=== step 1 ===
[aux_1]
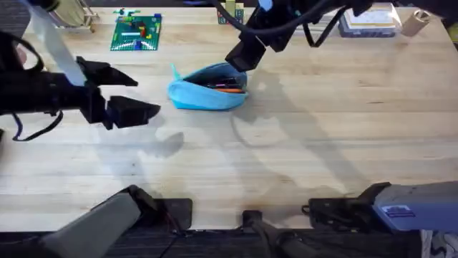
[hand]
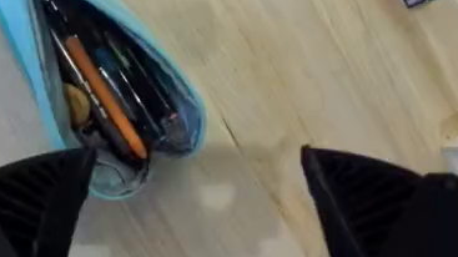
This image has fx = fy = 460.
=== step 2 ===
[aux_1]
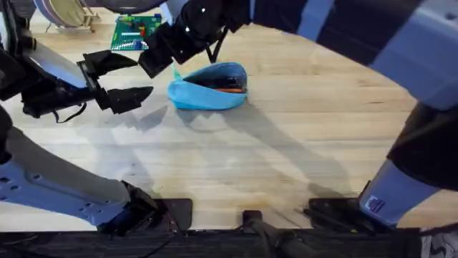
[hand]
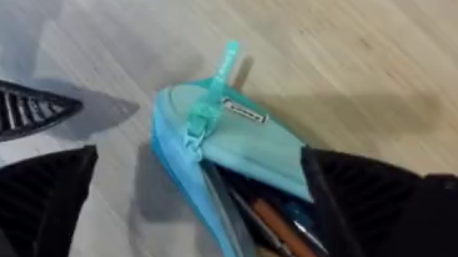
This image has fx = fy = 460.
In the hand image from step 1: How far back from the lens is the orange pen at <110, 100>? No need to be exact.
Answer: Somewhere near 0.36 m.
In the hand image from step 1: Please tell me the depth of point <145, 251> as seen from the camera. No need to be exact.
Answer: It's 0.40 m away.
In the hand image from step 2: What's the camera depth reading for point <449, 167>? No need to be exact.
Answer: It's 0.35 m away.
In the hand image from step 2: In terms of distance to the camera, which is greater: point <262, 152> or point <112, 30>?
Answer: My answer is point <112, 30>.
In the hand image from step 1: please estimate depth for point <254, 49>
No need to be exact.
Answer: I'd say 0.43 m.
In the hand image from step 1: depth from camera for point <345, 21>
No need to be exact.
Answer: It's 0.46 m away.
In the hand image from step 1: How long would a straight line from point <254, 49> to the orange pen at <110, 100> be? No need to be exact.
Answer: That's roughly 0.15 m.
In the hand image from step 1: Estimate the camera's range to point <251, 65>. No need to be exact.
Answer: 0.43 m, roughly.
